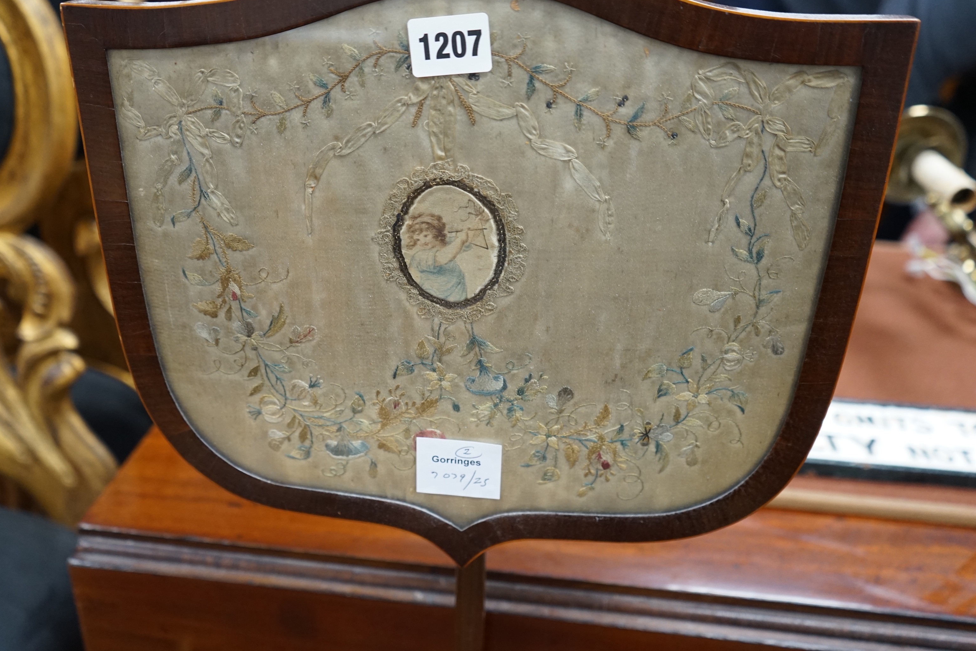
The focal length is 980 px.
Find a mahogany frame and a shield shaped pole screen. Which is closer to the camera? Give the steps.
Mahogany frame: at (596, 0), depth ≈ 43.2 cm
Shield shaped pole screen: at (486, 236), depth ≈ 47.9 cm
Comparison: 43.2 < 47.9
Closer to the camera: mahogany frame
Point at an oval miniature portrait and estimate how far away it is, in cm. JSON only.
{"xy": [449, 243], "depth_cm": 48.1}
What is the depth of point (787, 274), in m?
0.48
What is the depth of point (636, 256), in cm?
48.1
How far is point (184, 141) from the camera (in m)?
0.48
